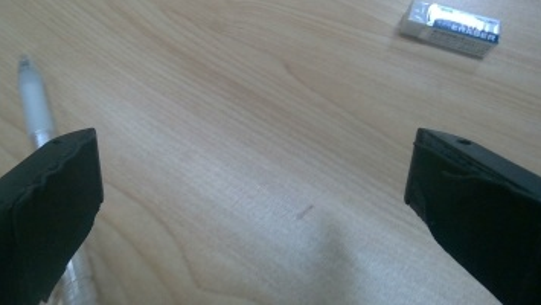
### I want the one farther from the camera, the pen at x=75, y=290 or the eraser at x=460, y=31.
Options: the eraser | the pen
the eraser

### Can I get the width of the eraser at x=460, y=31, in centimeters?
2.0 cm

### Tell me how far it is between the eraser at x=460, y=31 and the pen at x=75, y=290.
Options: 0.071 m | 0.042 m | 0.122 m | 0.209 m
0.209 m

